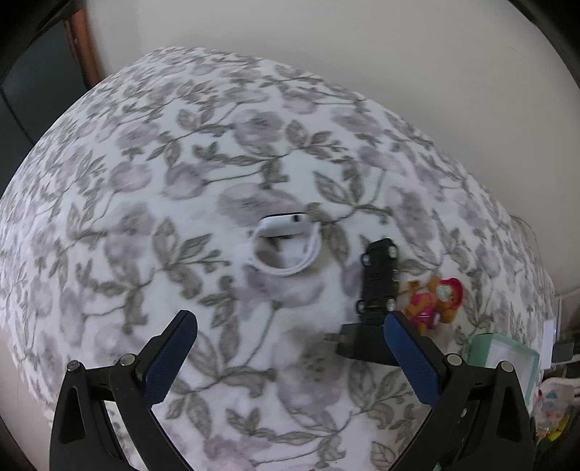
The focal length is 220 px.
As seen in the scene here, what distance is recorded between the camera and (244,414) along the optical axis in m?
0.139

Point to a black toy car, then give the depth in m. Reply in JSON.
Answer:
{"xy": [378, 279], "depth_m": 0.168}

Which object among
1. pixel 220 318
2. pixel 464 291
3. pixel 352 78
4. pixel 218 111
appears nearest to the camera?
pixel 220 318

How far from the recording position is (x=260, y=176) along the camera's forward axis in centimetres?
21.1

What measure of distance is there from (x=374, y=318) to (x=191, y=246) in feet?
0.527

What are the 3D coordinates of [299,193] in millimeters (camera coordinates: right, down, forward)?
(10, -53, 209)

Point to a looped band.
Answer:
(286, 246)

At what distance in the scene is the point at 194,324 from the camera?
10.6 cm

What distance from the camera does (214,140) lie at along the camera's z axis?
222 millimetres

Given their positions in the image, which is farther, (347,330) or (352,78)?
(352,78)

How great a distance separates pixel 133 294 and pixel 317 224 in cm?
17.0

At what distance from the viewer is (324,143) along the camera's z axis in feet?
0.781

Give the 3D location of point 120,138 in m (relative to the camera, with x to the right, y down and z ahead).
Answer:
(-0.231, -0.152, 0.212)

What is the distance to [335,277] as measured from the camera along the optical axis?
0.612 ft

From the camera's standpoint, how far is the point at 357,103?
28.0cm

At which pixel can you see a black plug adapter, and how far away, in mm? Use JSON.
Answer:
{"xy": [359, 342], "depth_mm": 136}

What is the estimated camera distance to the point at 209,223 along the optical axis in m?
0.188

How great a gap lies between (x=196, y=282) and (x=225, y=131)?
6.92 inches

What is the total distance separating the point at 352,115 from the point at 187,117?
0.224 meters

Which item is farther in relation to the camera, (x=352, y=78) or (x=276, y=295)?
(x=352, y=78)
